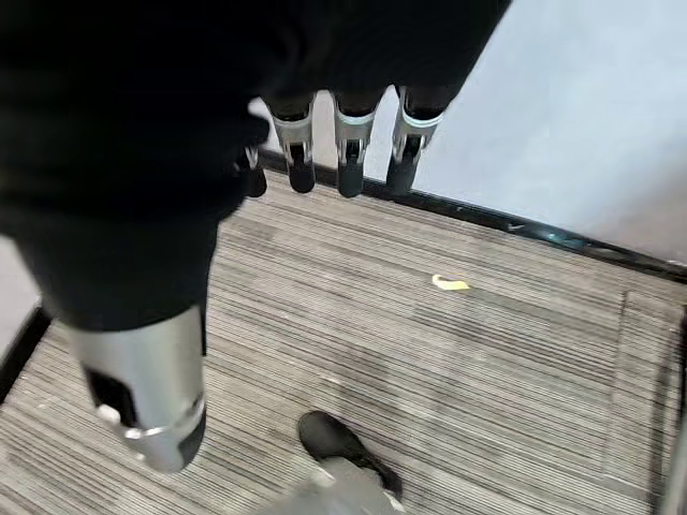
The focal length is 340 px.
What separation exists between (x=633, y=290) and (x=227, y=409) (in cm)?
84.0

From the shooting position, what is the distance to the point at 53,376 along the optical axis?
27.28 inches

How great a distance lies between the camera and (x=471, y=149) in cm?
61.9

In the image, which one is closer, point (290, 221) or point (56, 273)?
point (56, 273)

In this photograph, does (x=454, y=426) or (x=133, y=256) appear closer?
(x=133, y=256)

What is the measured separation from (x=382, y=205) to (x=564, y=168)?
343mm

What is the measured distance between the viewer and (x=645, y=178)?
579 mm

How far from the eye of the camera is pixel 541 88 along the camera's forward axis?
0.501m

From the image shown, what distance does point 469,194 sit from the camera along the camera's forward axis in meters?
0.725

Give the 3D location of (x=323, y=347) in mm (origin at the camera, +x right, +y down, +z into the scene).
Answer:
(-8, 145, 671)

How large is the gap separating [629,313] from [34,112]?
2.939ft

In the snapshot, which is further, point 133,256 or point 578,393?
point 578,393

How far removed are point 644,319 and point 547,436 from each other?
31.3 centimetres

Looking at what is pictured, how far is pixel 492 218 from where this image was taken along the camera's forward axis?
761 millimetres

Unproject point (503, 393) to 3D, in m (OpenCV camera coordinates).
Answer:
(0.324, 0.219, 0.625)

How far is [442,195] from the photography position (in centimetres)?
75.4

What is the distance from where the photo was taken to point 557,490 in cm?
56.4
